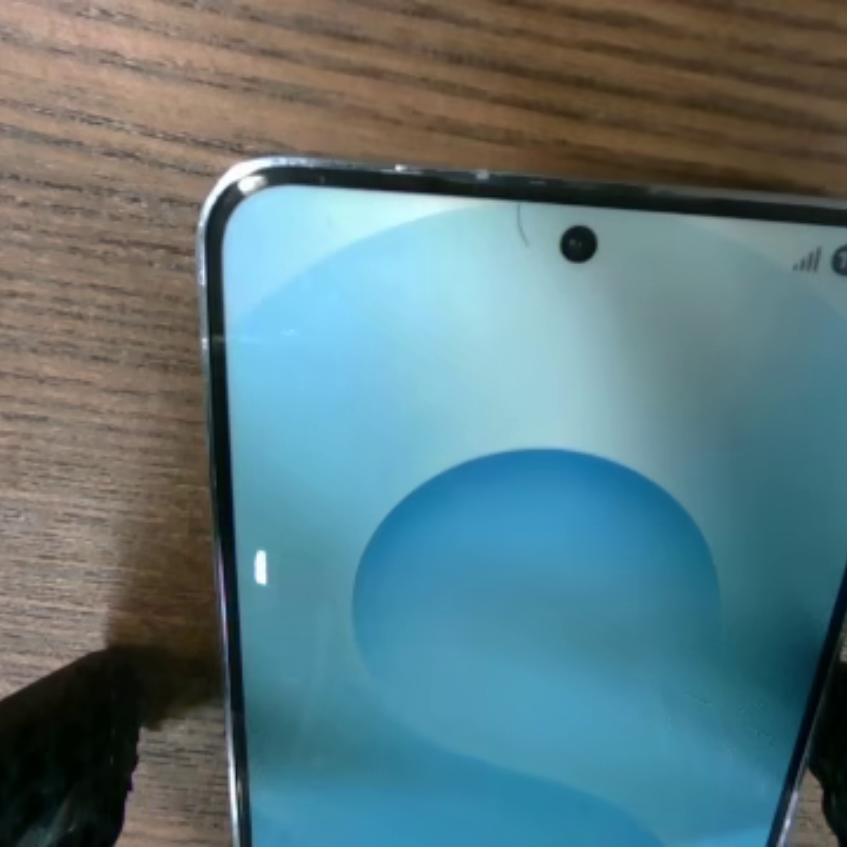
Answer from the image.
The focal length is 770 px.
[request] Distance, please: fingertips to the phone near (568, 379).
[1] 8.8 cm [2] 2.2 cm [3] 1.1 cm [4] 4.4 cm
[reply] 4
